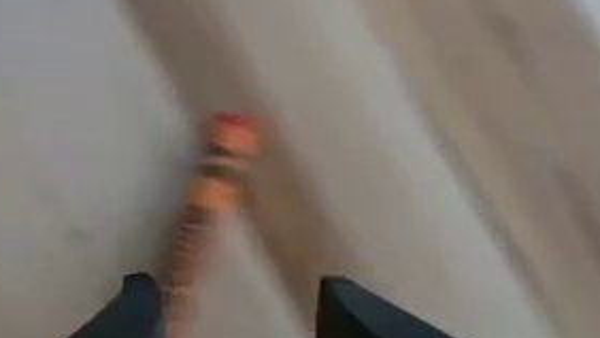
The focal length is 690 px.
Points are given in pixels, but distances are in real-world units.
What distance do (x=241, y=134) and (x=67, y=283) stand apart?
0.045 metres

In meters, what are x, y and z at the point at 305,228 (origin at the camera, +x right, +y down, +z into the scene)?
(0.001, 0.012, 0.139)

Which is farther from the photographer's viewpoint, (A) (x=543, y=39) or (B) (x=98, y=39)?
(A) (x=543, y=39)

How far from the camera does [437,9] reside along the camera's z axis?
0.495 feet

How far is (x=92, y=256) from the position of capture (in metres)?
0.129

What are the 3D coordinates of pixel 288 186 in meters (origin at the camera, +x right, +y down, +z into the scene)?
(-0.003, 0.003, 0.139)

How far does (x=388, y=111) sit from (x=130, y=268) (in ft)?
0.200

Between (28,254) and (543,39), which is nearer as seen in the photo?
(28,254)

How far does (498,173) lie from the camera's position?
0.149m

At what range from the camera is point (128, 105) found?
13.4cm

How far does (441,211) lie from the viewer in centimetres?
14.5

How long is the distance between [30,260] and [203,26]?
0.191ft

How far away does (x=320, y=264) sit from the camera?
0.138m

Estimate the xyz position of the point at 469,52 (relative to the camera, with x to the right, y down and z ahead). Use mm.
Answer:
(34, -24, 151)

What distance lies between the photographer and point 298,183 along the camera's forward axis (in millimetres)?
140

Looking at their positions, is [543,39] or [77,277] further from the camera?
[543,39]

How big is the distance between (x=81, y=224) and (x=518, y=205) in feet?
0.289

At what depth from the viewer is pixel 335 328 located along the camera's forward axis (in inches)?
3.75

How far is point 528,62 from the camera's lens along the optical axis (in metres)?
0.154

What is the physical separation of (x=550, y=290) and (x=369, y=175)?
0.043m

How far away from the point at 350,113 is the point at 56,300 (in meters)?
0.069
